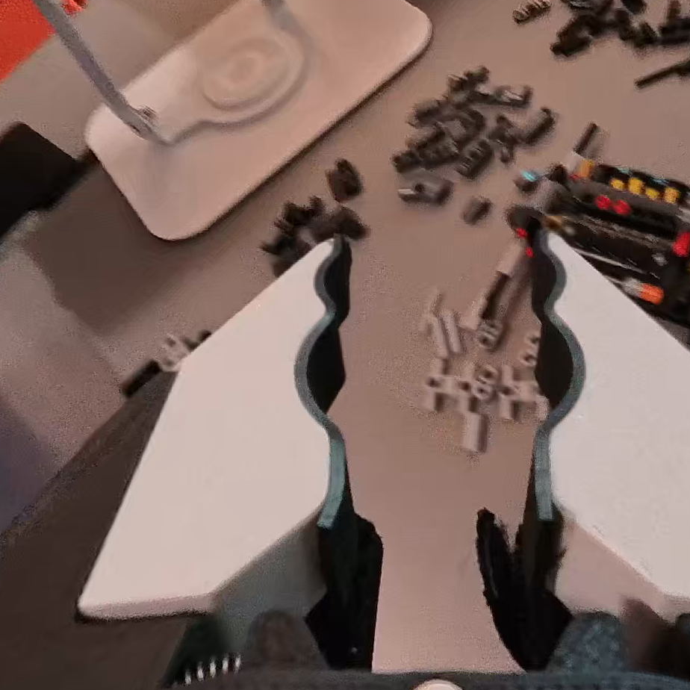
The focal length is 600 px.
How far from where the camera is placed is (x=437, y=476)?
26.5cm

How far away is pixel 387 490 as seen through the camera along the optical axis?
272 mm

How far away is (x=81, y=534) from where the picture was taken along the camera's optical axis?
76 mm

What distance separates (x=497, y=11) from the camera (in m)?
0.362

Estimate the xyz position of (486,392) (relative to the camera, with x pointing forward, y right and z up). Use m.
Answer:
(0.262, 0.067, -0.020)

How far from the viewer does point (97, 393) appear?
1.191 ft

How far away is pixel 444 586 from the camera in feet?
0.809

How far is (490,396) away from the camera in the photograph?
10.38 inches

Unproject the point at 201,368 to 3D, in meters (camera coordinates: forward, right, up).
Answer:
(0.099, -0.020, -0.003)

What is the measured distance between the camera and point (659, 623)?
2.33 inches

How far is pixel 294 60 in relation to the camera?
1.327 feet
